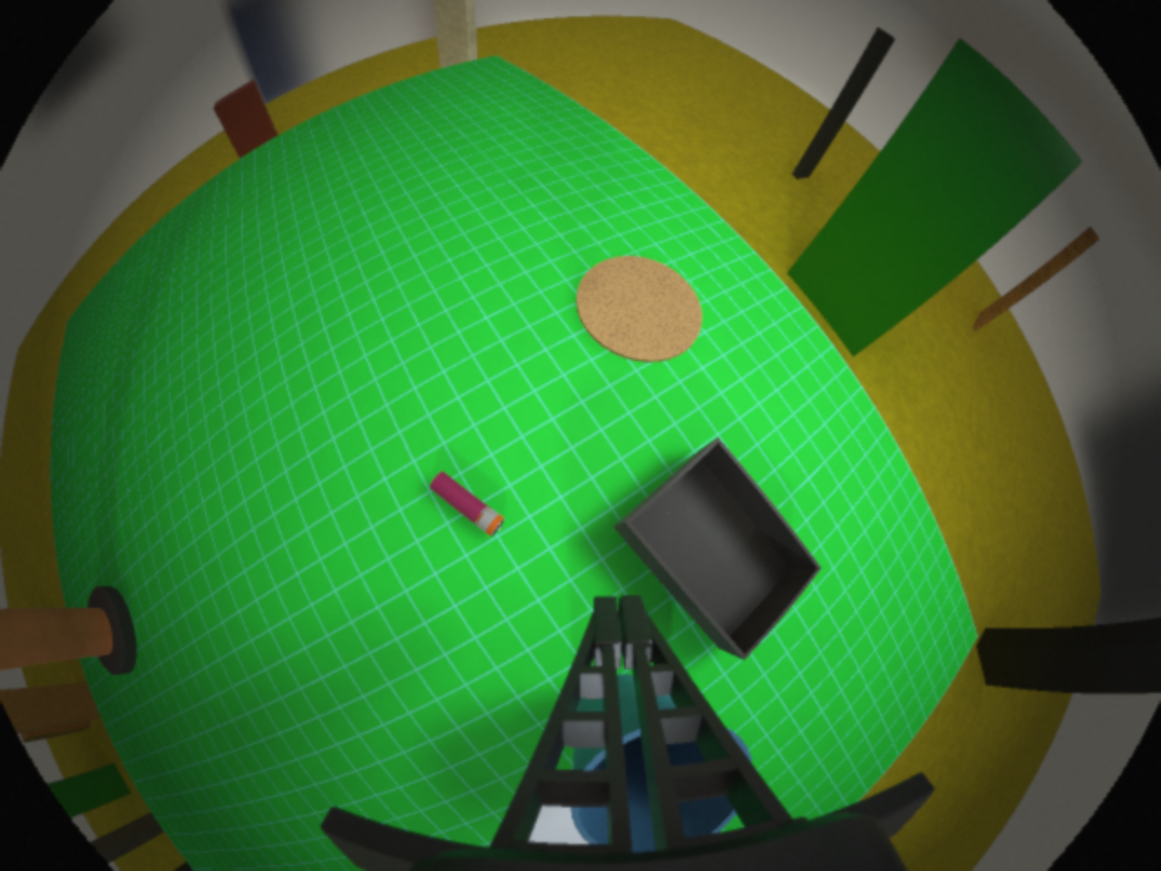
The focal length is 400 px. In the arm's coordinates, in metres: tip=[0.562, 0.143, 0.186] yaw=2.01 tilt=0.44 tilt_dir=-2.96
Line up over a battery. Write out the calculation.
Battery: pixel (467, 503)
Where the gripper would land: (581, 583)
Error right in the image ~ -0.071 m
Error up in the image ~ 0.047 m
Image right, in the arm's axes = (cos(yaw), sin(yaw)) = (cos(2.01), sin(2.01)) = (-0.425, 0.905)
Image up, in the arm's axes = (-sin(yaw), cos(yaw)) = (-0.905, -0.425)
Move = error right * image right + error up * image up = -0.071 * (-0.425, 0.905) + 0.047 * (-0.905, -0.425) = (-0.012, -0.084) m
Goal = tip + move = (0.562, 0.143) + (-0.012, -0.084) = (0.550, 0.059) m
Length of the move = sqrt((-0.012)**2 + (-0.084)**2) = 0.085 m
Lined up to begin with (within 0.02 m)? 0.085 >= 0.02, so no
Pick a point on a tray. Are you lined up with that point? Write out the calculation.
Tray: pixel (721, 548)
Where the gripper would land: (581, 583)
Error right in the image ~ 0.093 m
Error up in the image ~ 0.020 m
Image right, in the arm's axes = (cos(yaw), sin(yaw)) = (cos(2.01), sin(2.01)) = (-0.425, 0.905)
Image up, in the arm's axes = (-sin(yaw), cos(yaw)) = (-0.905, -0.425)
Move = error right * image right + error up * image up = 0.093 * (-0.425, 0.905) + 0.020 * (-0.905, -0.425) = (-0.058, 0.076) m
Goal = tip + move = (0.562, 0.143) + (-0.058, 0.076) = (0.504, 0.219) m
Length of the move = sqrt((-0.058)**2 + 0.076**2) = 0.096 m
Lined up (within 0.02 m)? 0.096 >= 0.02, so no
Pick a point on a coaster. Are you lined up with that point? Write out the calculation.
Coaster: pixel (639, 309)
Where the gripper would land: (581, 583)
Error right in the image ~ 0.043 m
Error up in the image ~ 0.200 m
Image right, in the arm's axes = (cos(yaw), sin(yaw)) = (cos(2.01), sin(2.01)) = (-0.425, 0.905)
Image up, in the arm's axes = (-sin(yaw), cos(yaw)) = (-0.905, -0.425)
Move = error right * image right + error up * image up = 0.043 * (-0.425, 0.905) + 0.200 * (-0.905, -0.425) = (-0.199, -0.046) m
Goal = tip + move = (0.562, 0.143) + (-0.199, -0.046) = (0.363, 0.097) m
Length of the move = sqrt((-0.199)**2 + (-0.046)**2) = 0.204 m
Lined up (within 0.02 m)? 0.204 >= 0.02, so no
